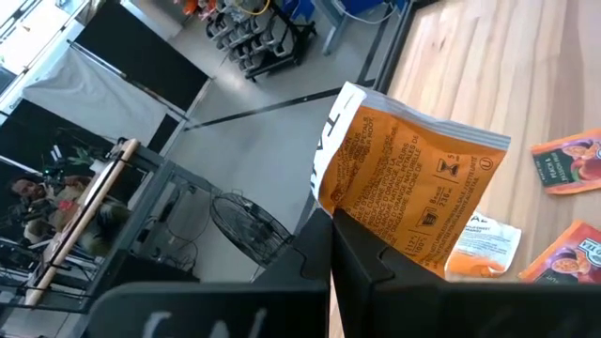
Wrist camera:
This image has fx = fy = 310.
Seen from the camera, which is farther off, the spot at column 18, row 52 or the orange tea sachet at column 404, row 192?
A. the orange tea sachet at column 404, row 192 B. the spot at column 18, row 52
B. the spot at column 18, row 52

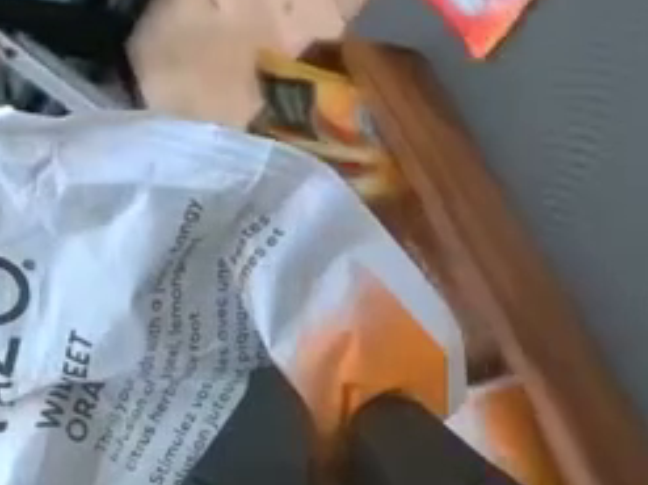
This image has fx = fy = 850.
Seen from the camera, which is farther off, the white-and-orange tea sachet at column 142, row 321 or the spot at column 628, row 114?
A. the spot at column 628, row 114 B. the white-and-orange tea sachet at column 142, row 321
A. the spot at column 628, row 114

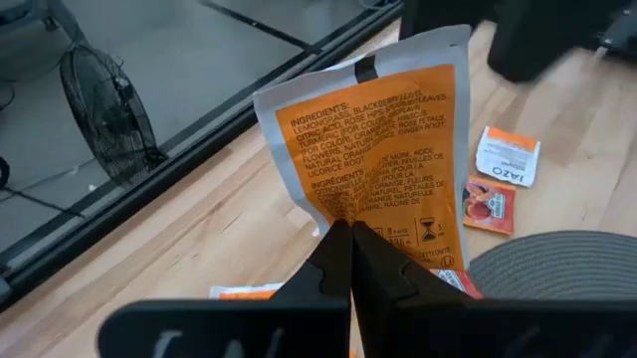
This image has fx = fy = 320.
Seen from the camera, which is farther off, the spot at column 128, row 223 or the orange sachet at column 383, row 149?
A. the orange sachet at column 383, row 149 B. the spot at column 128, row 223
B. the spot at column 128, row 223

